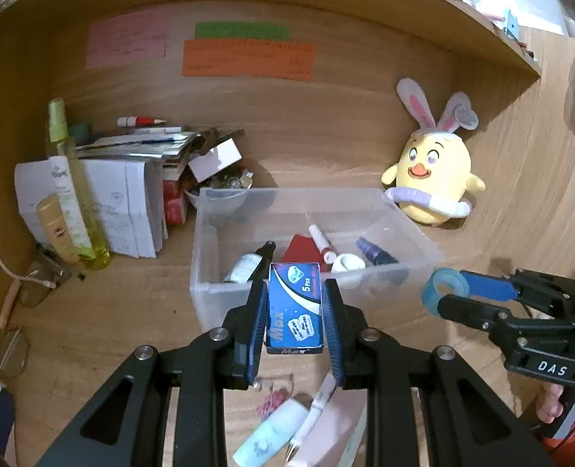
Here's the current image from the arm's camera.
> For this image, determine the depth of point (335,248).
~35.6 centimetres
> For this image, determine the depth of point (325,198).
~34.5 centimetres
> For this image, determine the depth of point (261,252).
~28.4 centimetres
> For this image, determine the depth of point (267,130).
~39.5 centimetres
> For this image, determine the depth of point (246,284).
~19.1 centimetres
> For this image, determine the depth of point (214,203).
~31.1 centimetres
